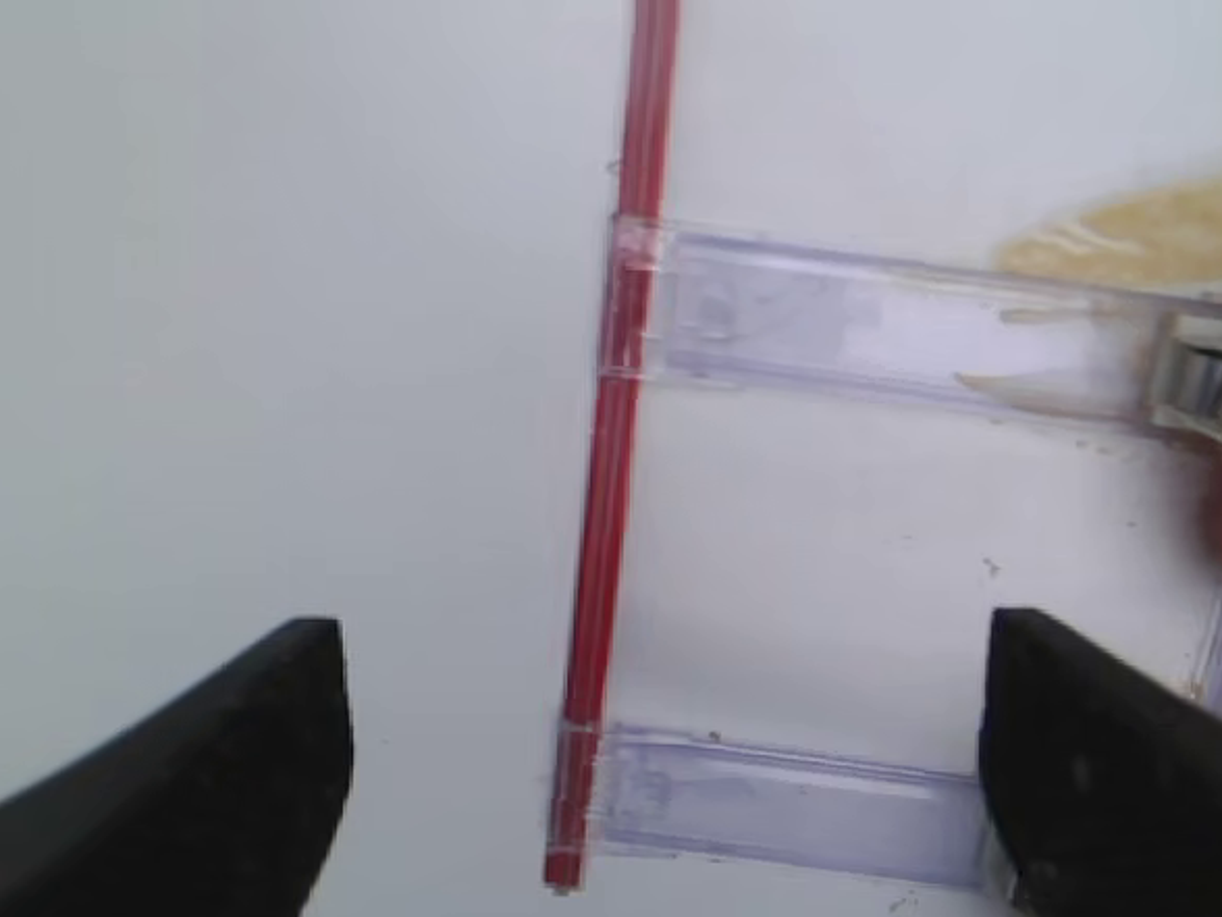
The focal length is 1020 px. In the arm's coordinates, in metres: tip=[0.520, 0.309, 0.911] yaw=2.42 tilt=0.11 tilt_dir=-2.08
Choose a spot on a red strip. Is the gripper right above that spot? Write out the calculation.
Red strip: at (655, 98)
Where the gripper would land: (672, 415)
Error right in the picture: about -0.004 m
Error up in the picture: about 0.075 m
Picture right, in the arm's axes = (cos(yaw), sin(yaw)) = (cos(2.42), sin(2.42)) = (-0.751, 0.661)
Picture up, in the arm's axes = (-sin(yaw), cos(yaw)) = (-0.661, -0.751)
Move = error right * picture right + error up * picture up = -0.004 * (-0.751, 0.661) + 0.075 * (-0.661, -0.751) = (-0.047, -0.059) m
Goal = tip + move = (0.520, 0.309) + (-0.047, -0.059) = (0.473, 0.250) m
Length of the move = sqrt((-0.047)^2 + (-0.059)^2) = 0.075 m
Lined up (within 0.02 m)? 0.075 >= 0.02, so no
